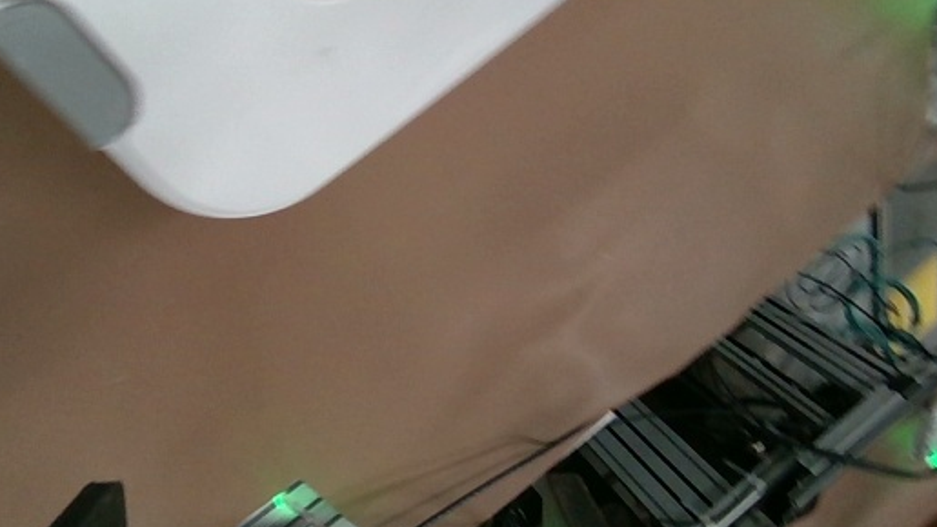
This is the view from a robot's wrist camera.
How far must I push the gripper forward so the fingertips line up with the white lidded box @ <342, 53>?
17.5cm.
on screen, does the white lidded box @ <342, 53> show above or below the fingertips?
Above.
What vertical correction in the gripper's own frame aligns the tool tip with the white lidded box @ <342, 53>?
12.7cm up.
